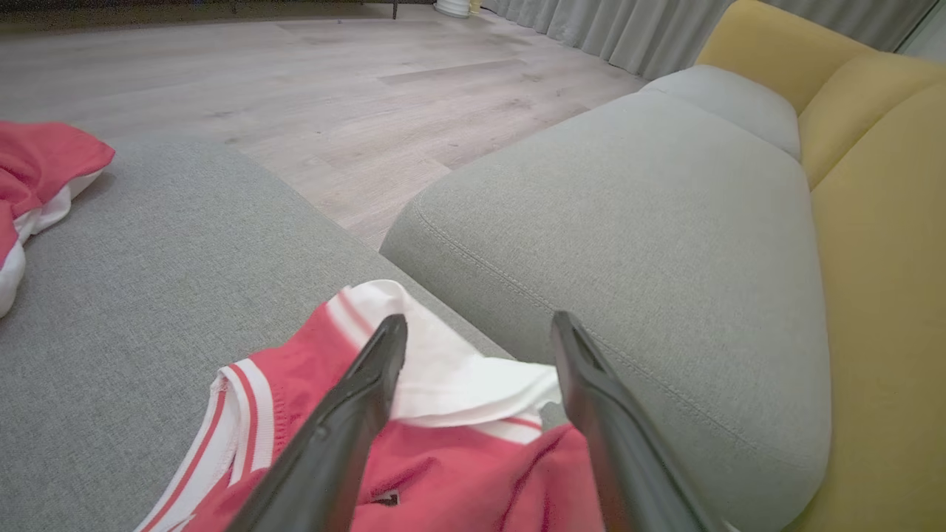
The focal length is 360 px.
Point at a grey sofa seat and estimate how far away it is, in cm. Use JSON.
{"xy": [629, 222], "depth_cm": 46.9}
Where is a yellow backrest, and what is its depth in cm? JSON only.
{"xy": [878, 196], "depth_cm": 63.3}
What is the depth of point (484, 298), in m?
0.410
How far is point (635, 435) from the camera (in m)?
0.067
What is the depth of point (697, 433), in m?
0.342
